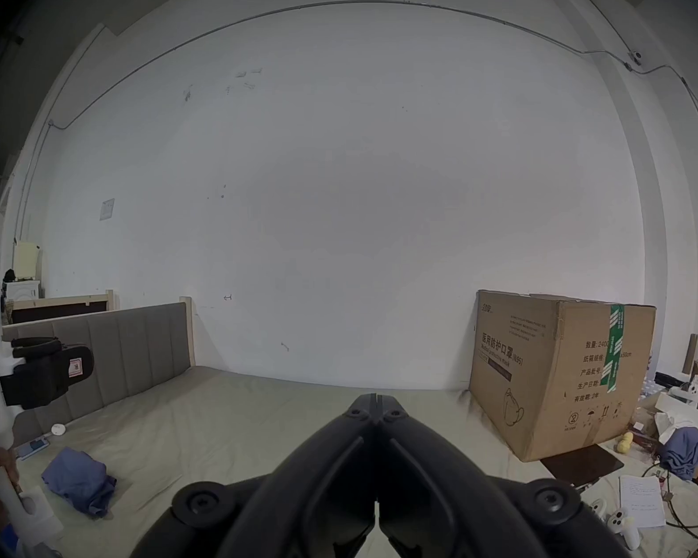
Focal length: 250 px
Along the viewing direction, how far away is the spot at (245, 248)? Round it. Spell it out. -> one hundred twenty-two centimetres
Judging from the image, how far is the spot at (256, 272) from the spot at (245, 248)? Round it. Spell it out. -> fourteen centimetres
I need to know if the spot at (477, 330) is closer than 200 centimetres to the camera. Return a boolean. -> true
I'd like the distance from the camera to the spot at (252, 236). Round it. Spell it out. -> one hundred twenty-two centimetres
